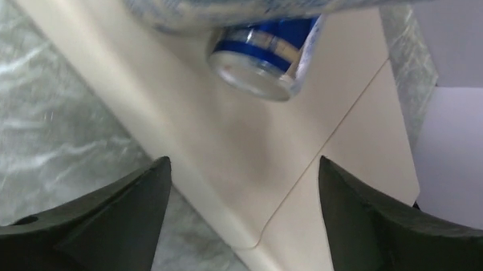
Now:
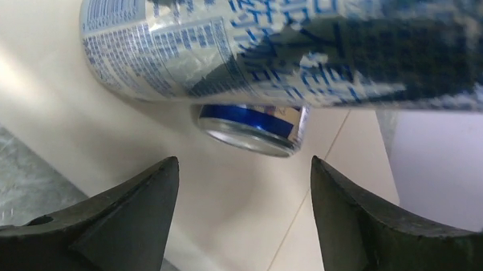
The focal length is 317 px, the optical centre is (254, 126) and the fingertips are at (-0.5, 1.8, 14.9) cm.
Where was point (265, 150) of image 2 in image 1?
[267, 94]
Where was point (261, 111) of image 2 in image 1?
[264, 48]
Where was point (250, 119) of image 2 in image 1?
[253, 56]
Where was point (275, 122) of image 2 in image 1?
[275, 60]
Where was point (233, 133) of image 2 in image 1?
[238, 74]
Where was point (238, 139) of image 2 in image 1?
[243, 82]
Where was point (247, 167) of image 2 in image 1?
[253, 114]
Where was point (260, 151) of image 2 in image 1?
[262, 95]
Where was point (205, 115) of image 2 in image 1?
[214, 51]
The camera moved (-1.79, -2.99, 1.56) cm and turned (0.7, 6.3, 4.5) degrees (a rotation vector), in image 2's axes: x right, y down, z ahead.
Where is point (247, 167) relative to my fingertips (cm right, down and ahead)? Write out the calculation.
In image 1: (253, 114)
Lens distortion: small
Corrected for the turn = (253, 114) rotated by (-0.7, -6.3, -4.5) degrees = (217, 119)
Parallax in y = 119 − 167 = -48 px
Pixels from centre = 119 − 126 = -7 px
Depth = (focal length × move down − pixels from centre × move ahead) / parallax = (317 × (-2.99) − (-7) × 1.56) / (-48) = (-947.83 − (-10.92)) / (-48) = -936.91 / (-48) = 19.5 cm
Right of the camera = (x − centre x) × depth / focal length = (247 − 254) × 19.5 / 317 = -0.4 cm
Down from the camera = (y − centre y) × depth / focal length = (167 − 126) × 19.5 / 317 = 2.5 cm
From the fingertips = (right, down, depth) − fingertips = (-0.4, 2.5, 19.5) − (-0.5, 1.8, 14.9) = (0.1, 0.7, 4.6) cm
Between the fingers? no
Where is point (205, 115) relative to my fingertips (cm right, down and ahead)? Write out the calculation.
In image 1: (214, 51)
Lens distortion: small
Corrected for the turn = (214, 51) rotated by (-0.7, -6.3, -4.5) degrees = (172, 58)
Parallax in y = 58 − 115 = -57 px
Pixels from centre = 58 − 126 = -68 px
Depth = (focal length × move down − pixels from centre × move ahead) / parallax = (317 × (-2.99) − (-68) × 1.56) / (-57) = (-947.83 − (-106.08)) / (-57) = -841.75 / (-57) = 14.8 cm
Right of the camera = (x − centre x) × depth / focal length = (205 − 254) × 14.8 / 317 = -2.3 cm
Down from the camera = (y − centre y) × depth / focal length = (115 − 126) × 14.8 / 317 = -0.5 cm
From the fingertips = (right, down, depth) − fingertips = (-2.3, -0.5, 14.8) − (-0.5, 1.8, 14.9) = (-1.8, -2.3, -0.1) cm
Between the fingers? no
